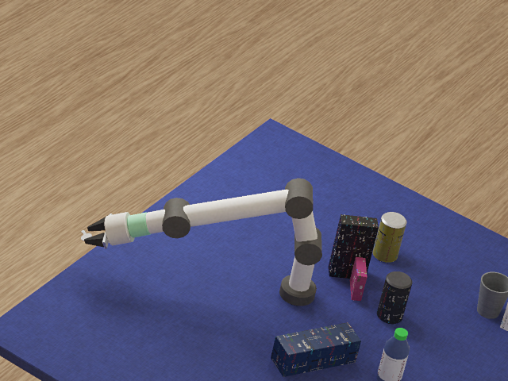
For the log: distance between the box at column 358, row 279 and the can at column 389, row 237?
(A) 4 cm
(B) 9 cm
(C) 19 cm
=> C
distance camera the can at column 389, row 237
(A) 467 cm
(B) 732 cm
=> A
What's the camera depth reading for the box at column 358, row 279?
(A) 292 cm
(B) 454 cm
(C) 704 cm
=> B
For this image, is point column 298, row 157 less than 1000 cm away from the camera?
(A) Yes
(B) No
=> A
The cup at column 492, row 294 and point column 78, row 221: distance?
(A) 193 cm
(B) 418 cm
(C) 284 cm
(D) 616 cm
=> A
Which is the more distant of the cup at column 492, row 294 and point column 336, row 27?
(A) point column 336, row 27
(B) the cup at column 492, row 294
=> A
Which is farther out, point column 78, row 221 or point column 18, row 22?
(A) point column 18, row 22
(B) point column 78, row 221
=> A
